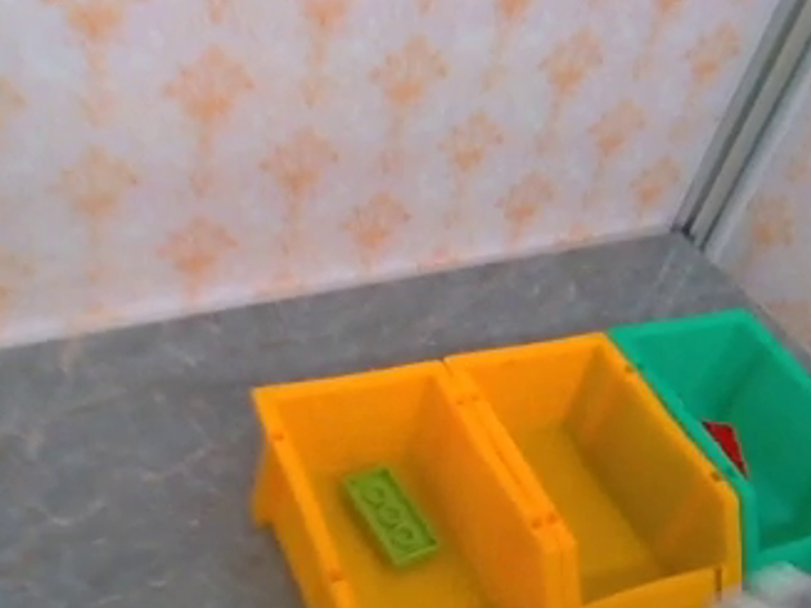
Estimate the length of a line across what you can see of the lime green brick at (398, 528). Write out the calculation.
True size ≈ 6.4 cm
Edge pixels: (363, 472), (419, 560)
Apparent size = √((419 − 363)² + (560 − 472)²) = 104 px
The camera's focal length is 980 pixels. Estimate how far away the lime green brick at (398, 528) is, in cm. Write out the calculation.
Distance = focal length × true size / apparent size = 980 × 6.4 / 104 = 60.3 cm
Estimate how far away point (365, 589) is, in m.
0.543
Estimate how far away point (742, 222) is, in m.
0.890
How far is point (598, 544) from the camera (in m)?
0.599
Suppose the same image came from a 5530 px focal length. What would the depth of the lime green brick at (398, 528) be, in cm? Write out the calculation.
Distance = focal length × true size / apparent size = 5530 × 6.4 / 104 = 340.3 cm
